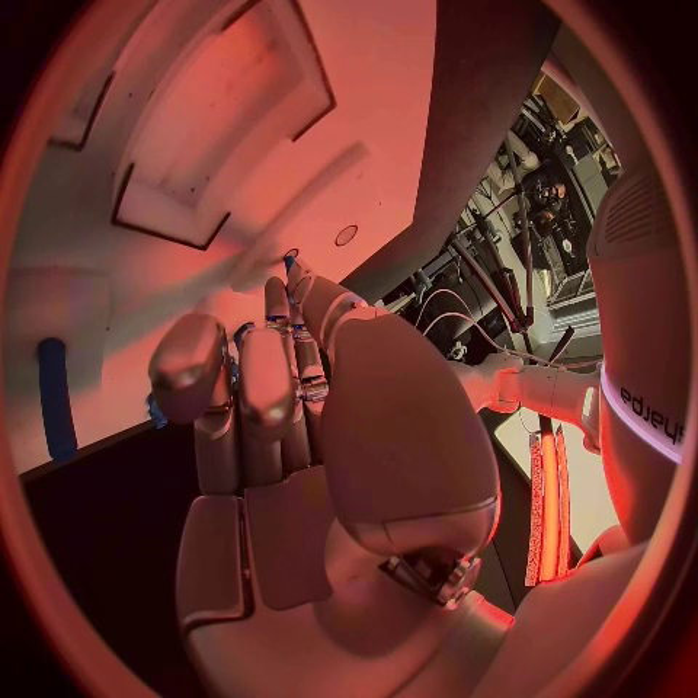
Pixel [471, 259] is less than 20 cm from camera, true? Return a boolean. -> False
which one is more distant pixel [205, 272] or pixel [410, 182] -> pixel [410, 182]
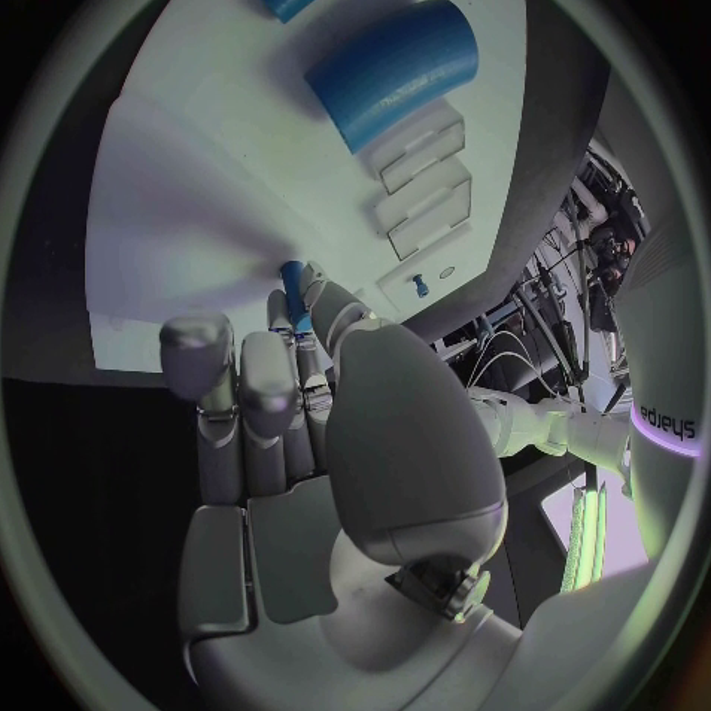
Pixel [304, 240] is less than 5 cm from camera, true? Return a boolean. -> False
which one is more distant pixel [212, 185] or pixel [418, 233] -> pixel [418, 233]
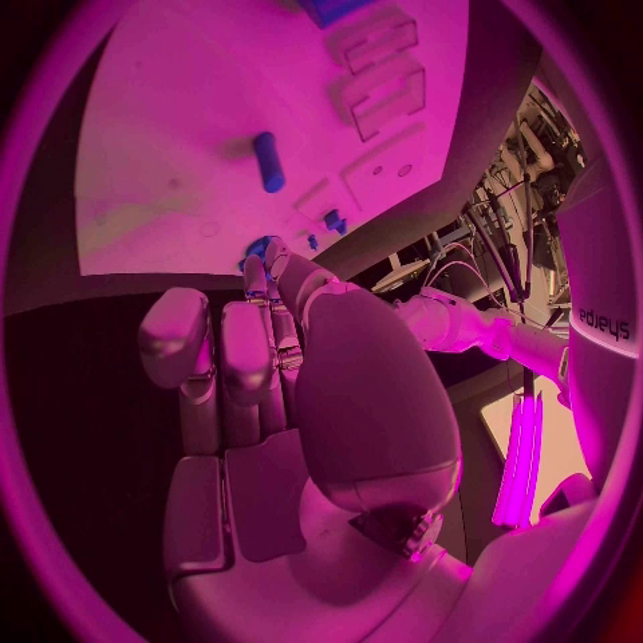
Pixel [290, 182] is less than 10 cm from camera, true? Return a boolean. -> False
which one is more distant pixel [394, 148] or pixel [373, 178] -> pixel [373, 178]
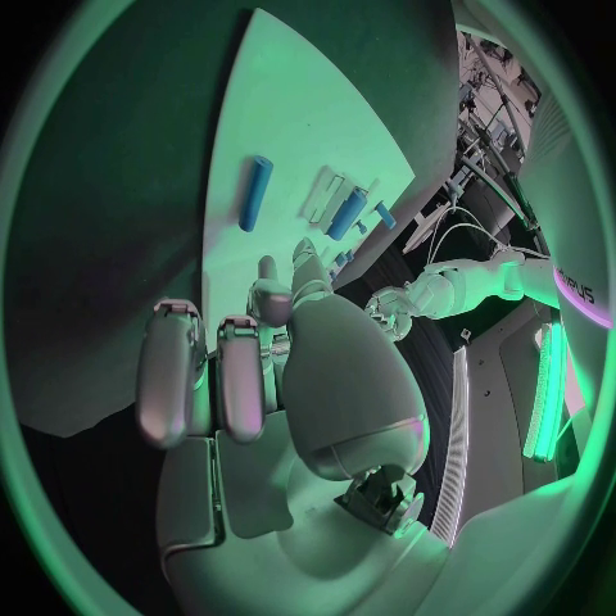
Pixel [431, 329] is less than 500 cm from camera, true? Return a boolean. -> True
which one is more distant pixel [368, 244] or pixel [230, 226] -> pixel [368, 244]
